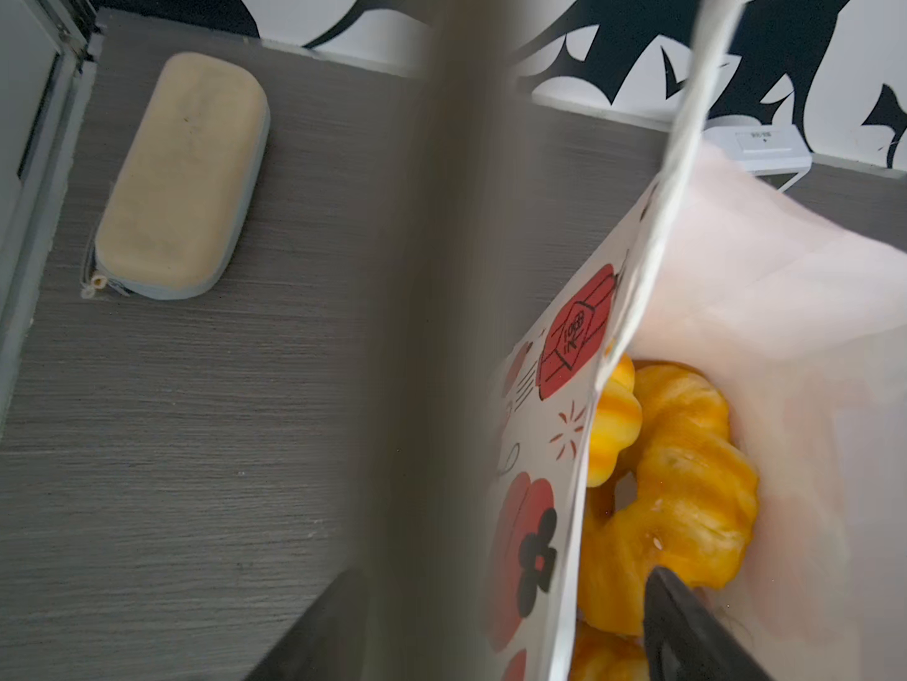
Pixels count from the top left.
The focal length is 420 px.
Q1. Across the image, toward the beige zip case at pixel [183, 175], which way does the fake bread at pixel [689, 477] need to go? Left or right?
A1. left

Q2. Suppose the fake bread at pixel [689, 477] doesn't move. Would the beige zip case at pixel [183, 175] have to travel farther from the camera or closer to the camera to reach it?
A2. closer

Q3. Toward the fake bread at pixel [689, 477], does the beige zip case at pixel [183, 175] need to move up or down in the image?
A3. down

